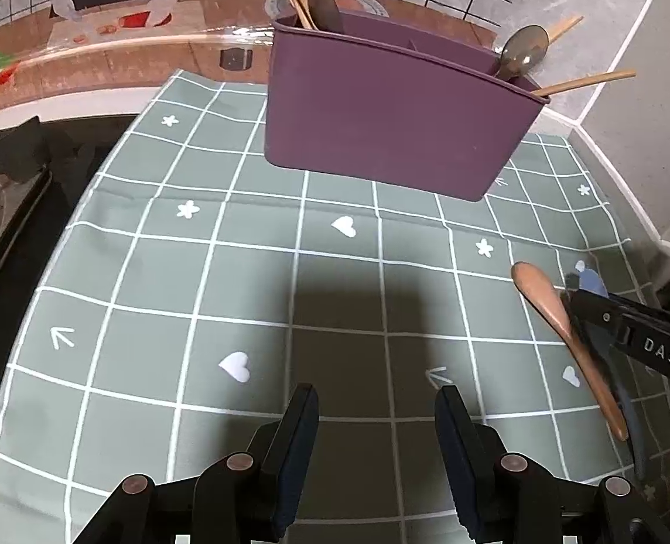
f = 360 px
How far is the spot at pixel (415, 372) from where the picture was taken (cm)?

about 17 cm

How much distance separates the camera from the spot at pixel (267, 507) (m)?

about 0.06 m

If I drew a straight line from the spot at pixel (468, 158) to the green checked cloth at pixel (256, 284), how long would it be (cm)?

about 17 cm

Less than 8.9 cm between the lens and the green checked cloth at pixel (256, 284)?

no

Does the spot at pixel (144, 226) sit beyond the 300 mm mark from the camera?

no

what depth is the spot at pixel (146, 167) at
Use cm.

about 23 cm

